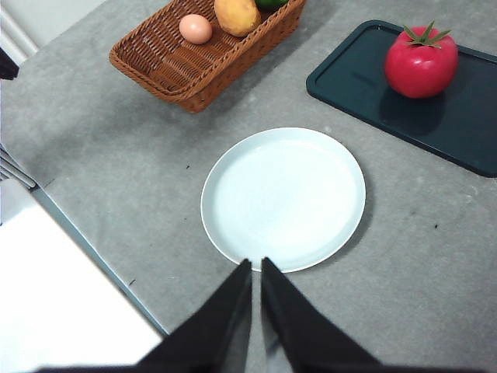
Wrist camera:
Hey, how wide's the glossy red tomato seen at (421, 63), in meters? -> 0.077m
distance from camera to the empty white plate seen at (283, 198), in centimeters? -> 40.2cm
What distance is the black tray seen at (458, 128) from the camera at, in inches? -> 15.7in
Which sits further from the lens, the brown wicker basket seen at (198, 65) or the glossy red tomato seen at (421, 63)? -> The brown wicker basket
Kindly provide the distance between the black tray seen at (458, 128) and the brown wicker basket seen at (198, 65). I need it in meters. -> 0.376m
